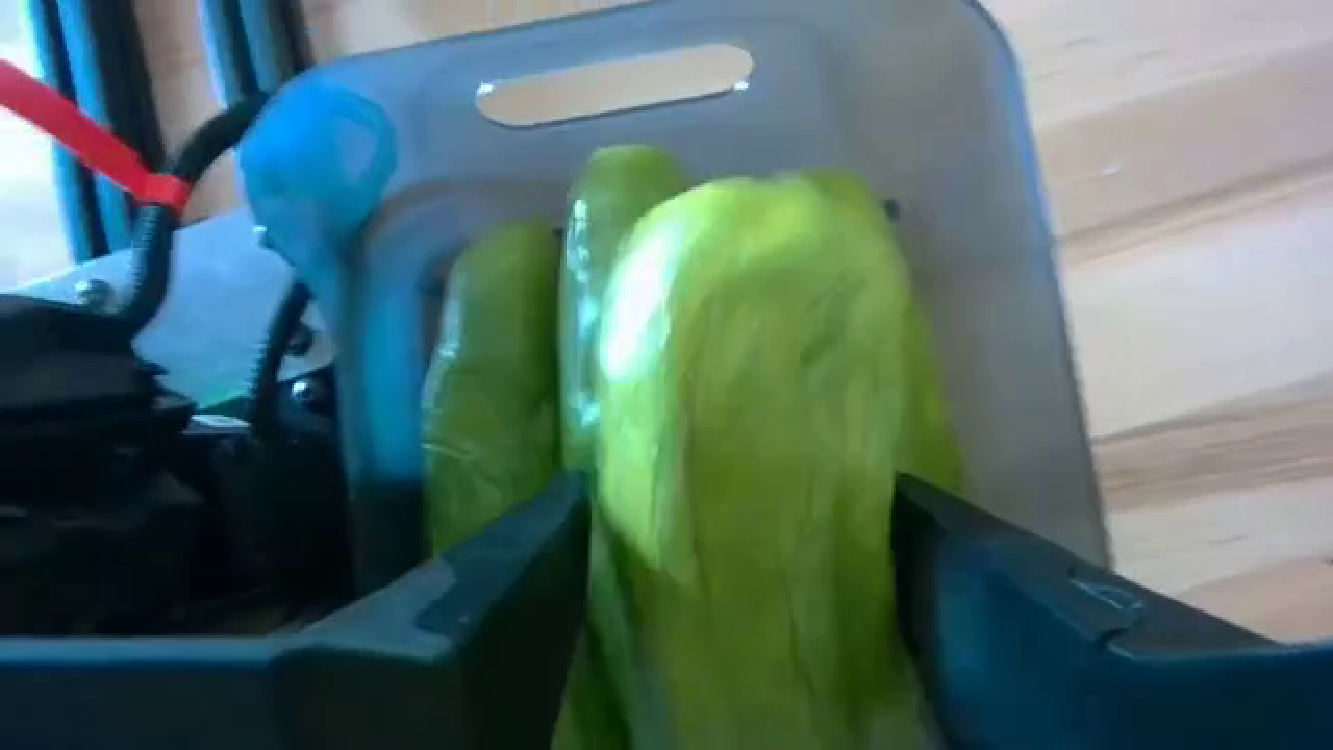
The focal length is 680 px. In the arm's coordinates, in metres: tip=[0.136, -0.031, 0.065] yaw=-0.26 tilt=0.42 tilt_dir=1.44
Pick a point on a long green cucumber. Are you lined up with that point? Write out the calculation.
Long green cucumber: pixel (750, 376)
Spot straight below the gripper: (734, 500)
Offset right in the image: about 0.002 m
Offset up in the image: about 0.019 m
Image right, in the arm's axes = (cos(yaw), sin(yaw)) = (cos(-0.26), sin(-0.26)) = (0.966, -0.257)
Image up, in the arm's axes = (-sin(yaw), cos(yaw)) = (0.257, 0.966)
Move = offset right * image right + offset up * image up = 0.002 * (0.966, -0.257) + 0.019 * (0.257, 0.966) = (0.007, 0.018) m
Goal = tip + move = (0.136, -0.031) + (0.007, 0.018) = (0.143, -0.013) m
Length of the move = sqrt(0.007^2 + 0.018^2) = 0.019 m
Lined up (within 0.02 m)? 0.019 < 0.02, so yes
